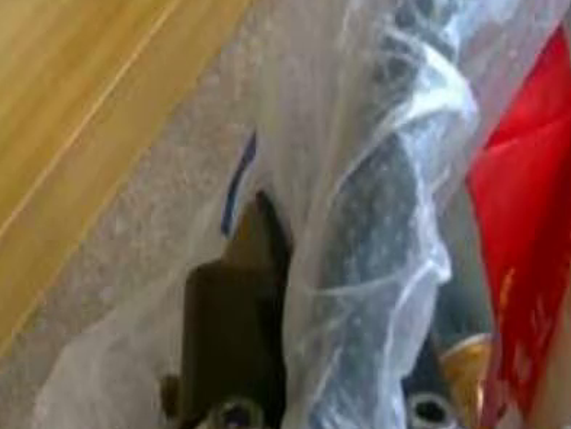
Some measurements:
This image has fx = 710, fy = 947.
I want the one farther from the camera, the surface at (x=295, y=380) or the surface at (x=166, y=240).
surface at (x=166, y=240)

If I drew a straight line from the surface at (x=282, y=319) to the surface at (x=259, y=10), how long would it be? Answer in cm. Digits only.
44.8

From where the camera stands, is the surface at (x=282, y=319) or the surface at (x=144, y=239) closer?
surface at (x=282, y=319)

